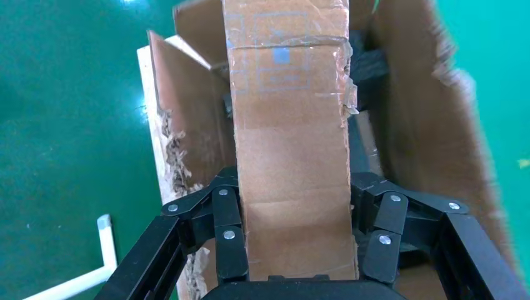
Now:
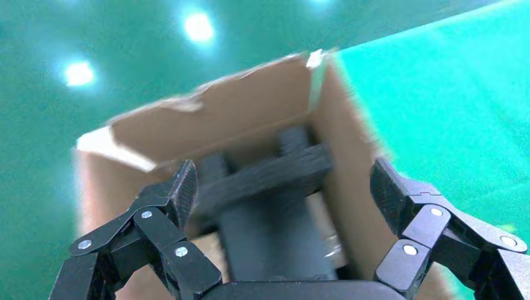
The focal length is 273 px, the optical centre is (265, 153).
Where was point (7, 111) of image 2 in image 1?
[77, 18]
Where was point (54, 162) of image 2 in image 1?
[120, 68]
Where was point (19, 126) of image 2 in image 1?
[89, 33]
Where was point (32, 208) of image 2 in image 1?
[106, 107]
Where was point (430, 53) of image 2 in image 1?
out of view
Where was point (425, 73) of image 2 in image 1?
out of view
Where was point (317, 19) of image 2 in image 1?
out of view
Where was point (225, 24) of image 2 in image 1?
out of view
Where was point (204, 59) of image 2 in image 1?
out of view
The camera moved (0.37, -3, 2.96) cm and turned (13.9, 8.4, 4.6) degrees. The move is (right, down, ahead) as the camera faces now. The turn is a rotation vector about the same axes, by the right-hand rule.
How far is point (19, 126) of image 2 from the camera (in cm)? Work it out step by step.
Same point in image 1: (89, 33)
Lens distortion: small
With the camera's turn undone = (89, 33) rotated by (-13.9, -8.4, -4.6) degrees = (35, 113)
Parallax in x = 35 − 19 = 16 px
Pixels from centre = 35 − 265 = -230 px
Depth = (focal length × move right − pixels from centre × move ahead) ÷ parallax = (273 × 0.37 − (-230) × 2.96) ÷ 16 = (101.01 − (-680.8)) ÷ 16 = 781.81 ÷ 16 = 48.9 cm
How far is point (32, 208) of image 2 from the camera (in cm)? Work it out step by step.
Same point in image 1: (106, 107)
Lens distortion: small
With the camera's turn undone = (106, 107) rotated by (-13.9, -8.4, -4.6) degrees = (47, 188)
Parallax in y = 188 − 208 = -20 px
Pixels from centre = 188 − 153 = 35 px
Depth = (focal length × move down − pixels from centre × move ahead) ÷ parallax = (273 × (-3) − 35 × 2.96) ÷ (-20) = (-819 − 103.6) ÷ (-20) = -922.6 ÷ (-20) = 46.1 cm
